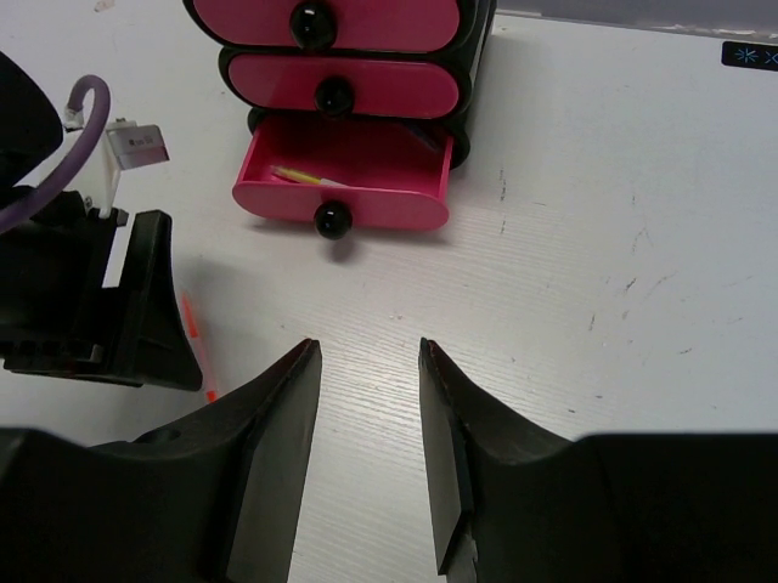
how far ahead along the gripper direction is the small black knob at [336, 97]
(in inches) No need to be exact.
Roughly 10 in.
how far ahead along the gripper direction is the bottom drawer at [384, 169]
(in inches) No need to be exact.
Roughly 11 in.
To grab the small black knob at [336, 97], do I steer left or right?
Left.
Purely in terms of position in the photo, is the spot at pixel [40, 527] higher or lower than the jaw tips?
Lower.
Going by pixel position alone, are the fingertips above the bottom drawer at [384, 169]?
No.
